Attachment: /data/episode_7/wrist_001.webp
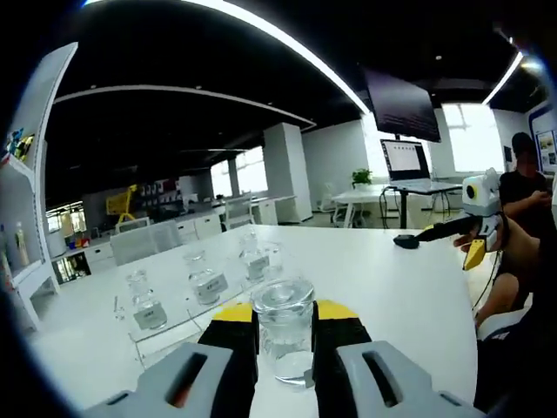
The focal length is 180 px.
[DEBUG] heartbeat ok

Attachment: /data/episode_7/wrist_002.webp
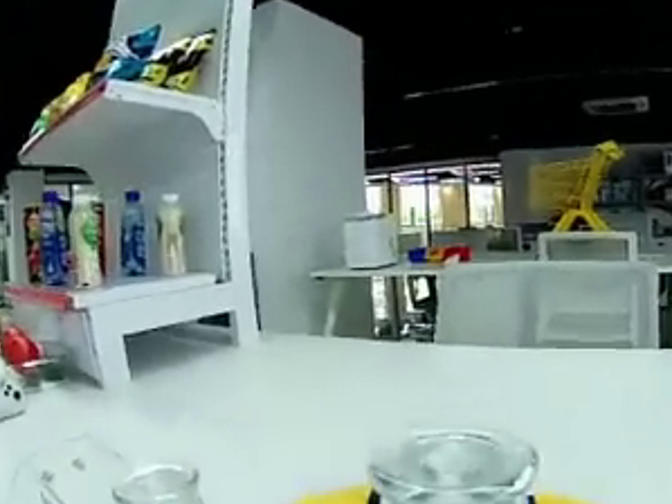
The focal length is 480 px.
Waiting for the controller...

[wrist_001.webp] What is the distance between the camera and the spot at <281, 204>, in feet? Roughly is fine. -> 15
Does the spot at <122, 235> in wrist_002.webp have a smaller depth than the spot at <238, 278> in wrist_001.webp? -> no
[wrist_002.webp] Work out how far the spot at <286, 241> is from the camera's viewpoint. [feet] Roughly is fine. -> 10
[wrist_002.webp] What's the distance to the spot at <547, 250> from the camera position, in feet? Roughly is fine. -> 6
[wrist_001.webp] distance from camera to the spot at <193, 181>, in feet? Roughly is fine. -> 17
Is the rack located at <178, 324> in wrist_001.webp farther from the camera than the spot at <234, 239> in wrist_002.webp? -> no
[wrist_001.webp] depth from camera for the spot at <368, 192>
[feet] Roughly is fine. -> 8
